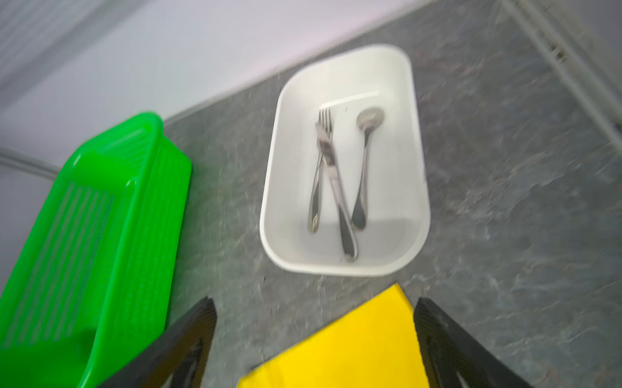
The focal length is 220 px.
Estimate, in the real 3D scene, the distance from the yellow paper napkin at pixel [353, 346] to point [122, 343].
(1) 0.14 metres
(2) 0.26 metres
2
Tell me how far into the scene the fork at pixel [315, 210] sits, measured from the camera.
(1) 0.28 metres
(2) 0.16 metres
1
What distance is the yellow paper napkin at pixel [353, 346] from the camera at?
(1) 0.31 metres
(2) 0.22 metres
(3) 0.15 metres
2
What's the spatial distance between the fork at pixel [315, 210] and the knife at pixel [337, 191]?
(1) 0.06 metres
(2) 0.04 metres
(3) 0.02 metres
2
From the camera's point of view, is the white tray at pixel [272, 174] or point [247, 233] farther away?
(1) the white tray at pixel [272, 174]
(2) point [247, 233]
2
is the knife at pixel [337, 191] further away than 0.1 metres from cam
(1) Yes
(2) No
1
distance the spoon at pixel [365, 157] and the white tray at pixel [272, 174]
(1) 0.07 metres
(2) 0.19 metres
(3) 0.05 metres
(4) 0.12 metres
4
